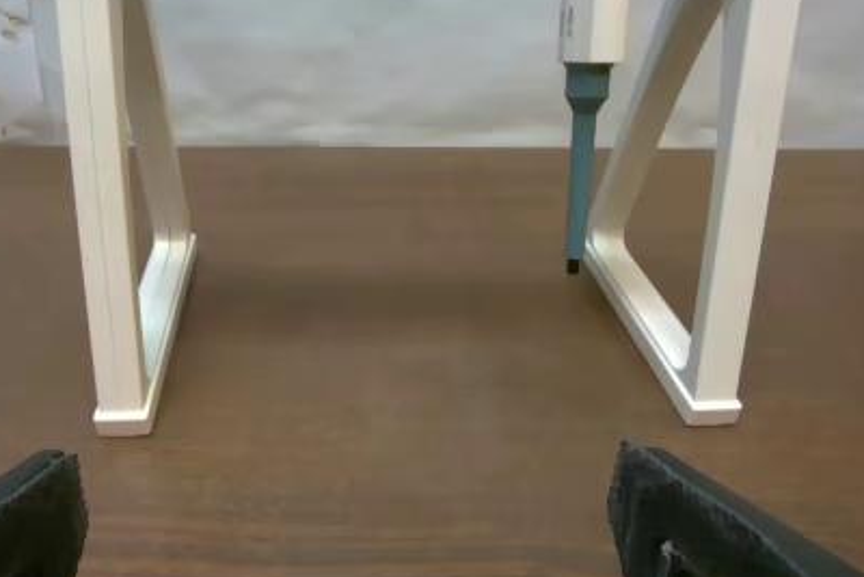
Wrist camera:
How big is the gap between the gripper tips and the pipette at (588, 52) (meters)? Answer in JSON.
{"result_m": 0.203}
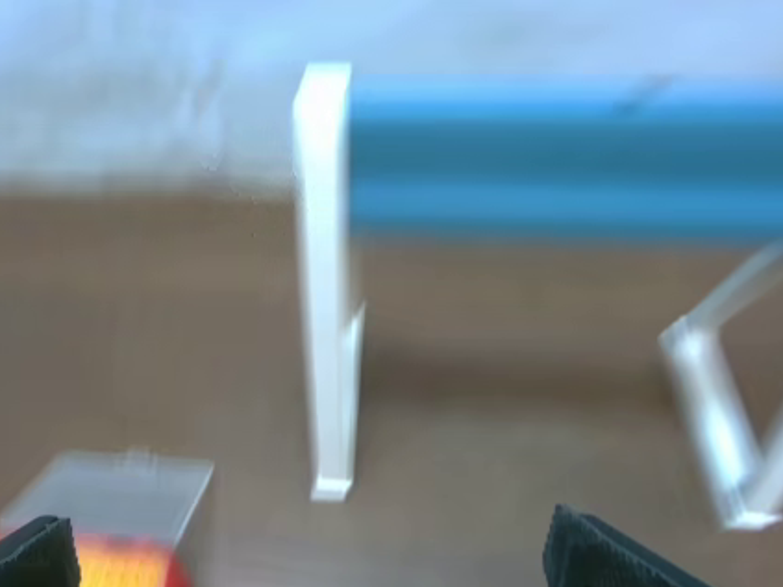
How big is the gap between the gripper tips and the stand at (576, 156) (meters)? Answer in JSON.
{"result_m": 0.232}
